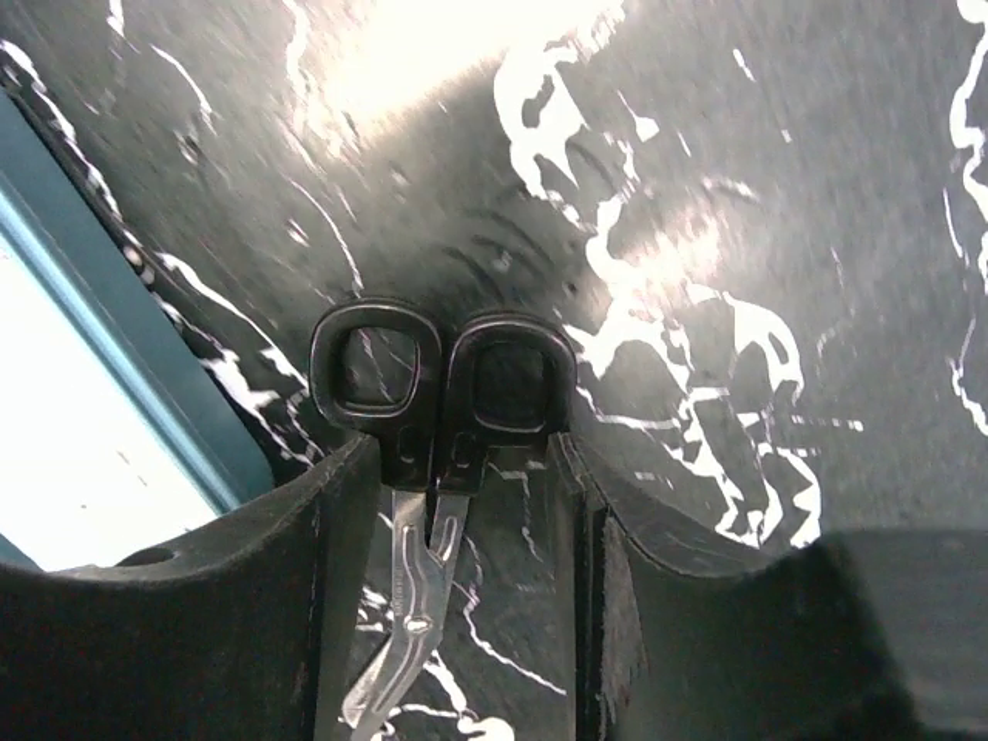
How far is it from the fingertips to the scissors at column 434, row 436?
Approximately 7 millimeters.
